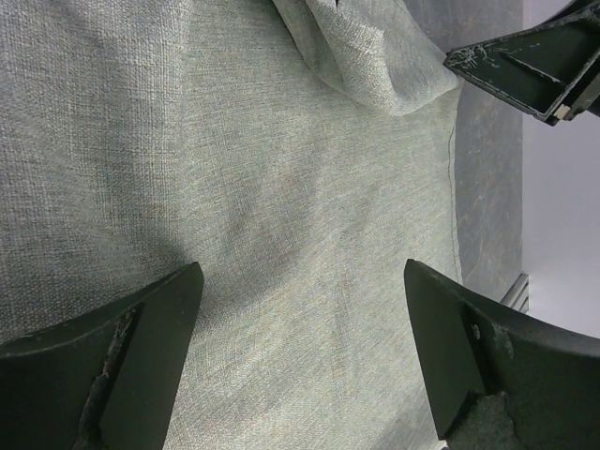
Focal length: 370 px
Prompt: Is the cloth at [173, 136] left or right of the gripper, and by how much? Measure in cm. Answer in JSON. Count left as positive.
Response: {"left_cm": 5.0}

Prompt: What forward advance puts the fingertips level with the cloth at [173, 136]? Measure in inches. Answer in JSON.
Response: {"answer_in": 1.5}

